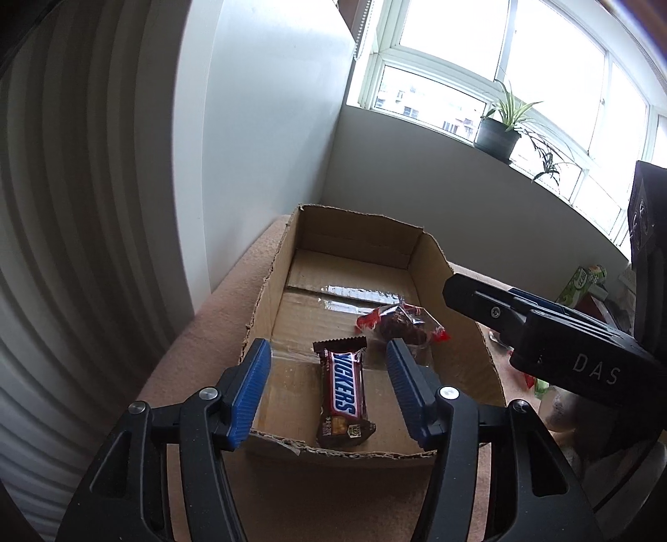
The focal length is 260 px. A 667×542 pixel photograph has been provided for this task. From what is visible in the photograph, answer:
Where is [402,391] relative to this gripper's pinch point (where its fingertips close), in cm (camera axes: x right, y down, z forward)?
(2.8, 0.7, -4.5)

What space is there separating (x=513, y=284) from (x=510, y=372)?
0.801 metres

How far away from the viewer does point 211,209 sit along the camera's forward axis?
0.208m

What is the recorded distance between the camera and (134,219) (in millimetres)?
161

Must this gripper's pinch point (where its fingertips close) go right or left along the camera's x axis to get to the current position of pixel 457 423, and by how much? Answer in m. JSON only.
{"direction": "right", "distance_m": 0.038}

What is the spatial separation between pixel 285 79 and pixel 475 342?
0.351 meters

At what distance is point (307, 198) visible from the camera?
0.605m

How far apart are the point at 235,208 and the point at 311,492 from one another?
270mm

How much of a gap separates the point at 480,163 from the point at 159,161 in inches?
31.75

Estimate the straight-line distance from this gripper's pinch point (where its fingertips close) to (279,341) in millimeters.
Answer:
91

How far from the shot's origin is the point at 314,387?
18.0 cm

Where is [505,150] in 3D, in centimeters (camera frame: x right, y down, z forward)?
(55.2, -39.5, 58.8)

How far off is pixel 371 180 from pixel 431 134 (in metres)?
0.237

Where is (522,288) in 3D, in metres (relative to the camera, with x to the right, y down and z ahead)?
(0.787, 0.046, 0.829)

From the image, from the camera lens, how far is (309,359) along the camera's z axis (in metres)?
0.200

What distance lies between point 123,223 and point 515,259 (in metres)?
1.060

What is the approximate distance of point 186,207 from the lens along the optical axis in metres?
0.160

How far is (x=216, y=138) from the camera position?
173mm

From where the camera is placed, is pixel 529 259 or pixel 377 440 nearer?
pixel 377 440

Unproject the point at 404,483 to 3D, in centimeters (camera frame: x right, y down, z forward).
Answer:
(5.2, 14.4, 13.0)

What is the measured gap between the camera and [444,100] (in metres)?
1.098

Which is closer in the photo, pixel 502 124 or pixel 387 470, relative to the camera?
pixel 387 470

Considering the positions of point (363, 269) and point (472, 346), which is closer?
point (472, 346)

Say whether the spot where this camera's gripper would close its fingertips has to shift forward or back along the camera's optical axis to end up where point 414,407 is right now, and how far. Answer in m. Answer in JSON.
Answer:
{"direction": "back", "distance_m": 0.057}

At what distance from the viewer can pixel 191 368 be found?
0.569 feet

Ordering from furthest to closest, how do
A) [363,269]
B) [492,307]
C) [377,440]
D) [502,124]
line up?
[502,124], [363,269], [377,440], [492,307]

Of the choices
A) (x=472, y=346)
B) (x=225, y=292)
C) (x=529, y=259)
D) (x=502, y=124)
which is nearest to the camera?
(x=472, y=346)
